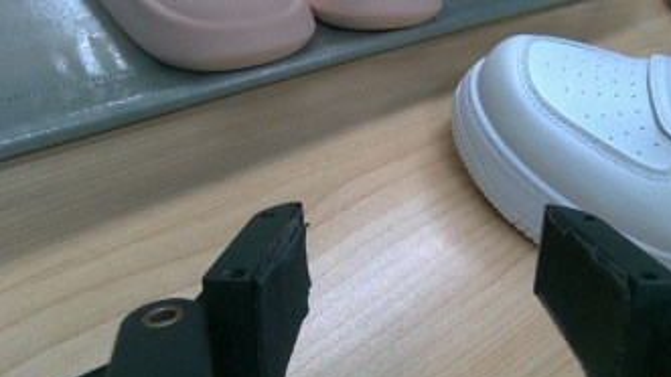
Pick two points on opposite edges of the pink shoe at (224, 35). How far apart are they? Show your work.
Actual size ~ 8.1 cm
Edges: (130, 35), (311, 35)
Size in pixels = 311 - 130 = 181 px
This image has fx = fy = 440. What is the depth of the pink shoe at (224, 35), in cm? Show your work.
Depth = focal length * actual size / size in pixels = 440 * 8.1 / 181 = 19.7 cm
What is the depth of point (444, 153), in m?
0.229
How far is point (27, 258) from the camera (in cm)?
15.2
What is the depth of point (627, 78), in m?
0.190
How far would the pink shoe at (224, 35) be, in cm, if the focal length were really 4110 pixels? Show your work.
Depth = focal length * actual size / size in pixels = 4110 * 8.1 / 181 = 183.9 cm
